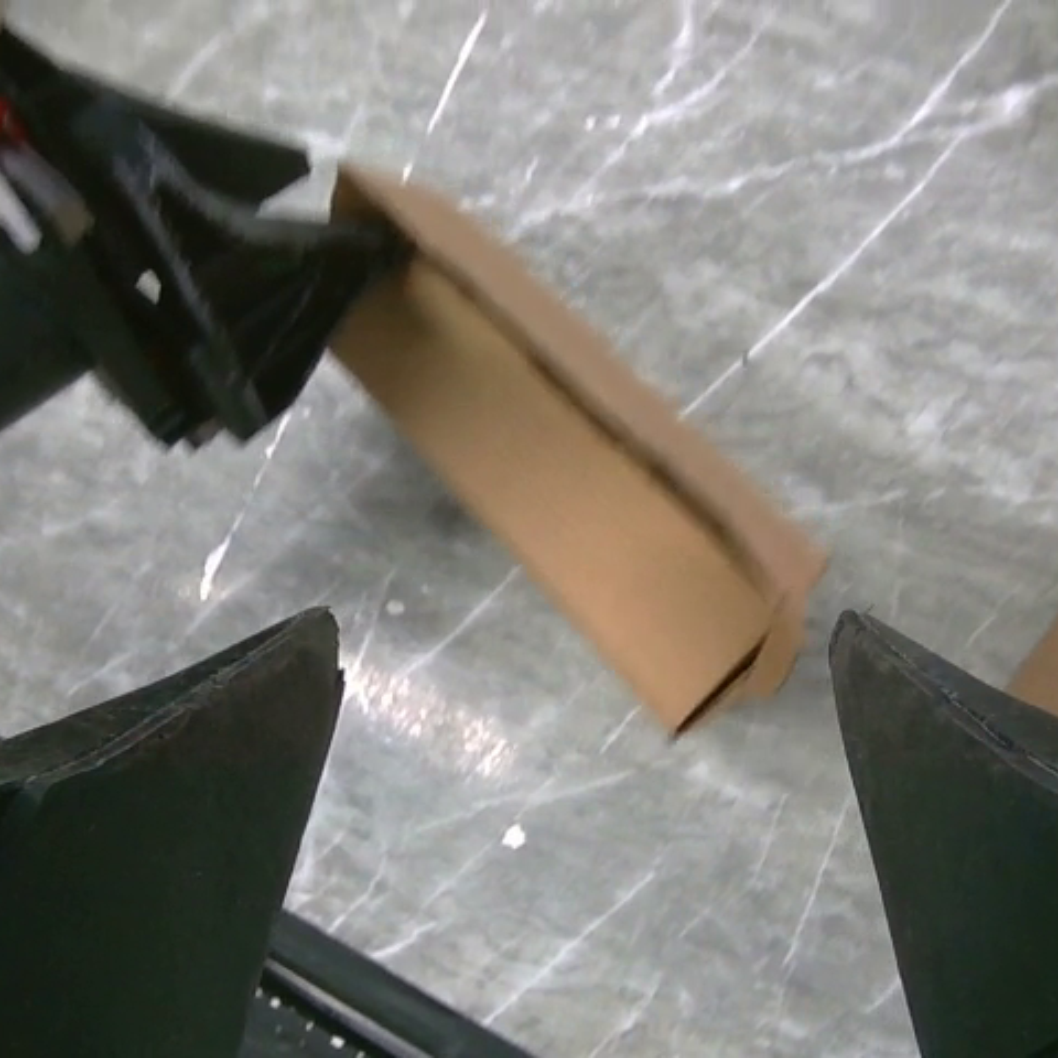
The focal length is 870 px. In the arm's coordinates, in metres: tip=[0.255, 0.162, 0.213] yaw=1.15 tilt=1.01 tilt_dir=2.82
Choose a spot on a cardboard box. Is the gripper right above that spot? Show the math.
Cardboard box: pixel (644, 534)
Going straight down, the gripper lands at: (686, 633)
Offset right in the picture ≈ -0.003 m
Offset up in the picture ≈ 0.028 m
Picture right, in the arm's axes = (cos(yaw), sin(yaw)) = (cos(1.15), sin(1.15)) = (0.408, 0.913)
Picture up, in the arm's axes = (-sin(yaw), cos(yaw)) = (-0.913, 0.408)
Move = offset right × picture right + offset up × picture up = -0.003 × (0.408, 0.913) + 0.028 × (-0.913, 0.408) = (-0.027, 0.009) m
Goal = tip + move = (0.255, 0.162) + (-0.027, 0.009) = (0.228, 0.171) m
Distance to move = √((-0.027)² + 0.009²) = 0.028 m
Lined up (within 0.02 m)? 0.028 ≥ 0.02, so no
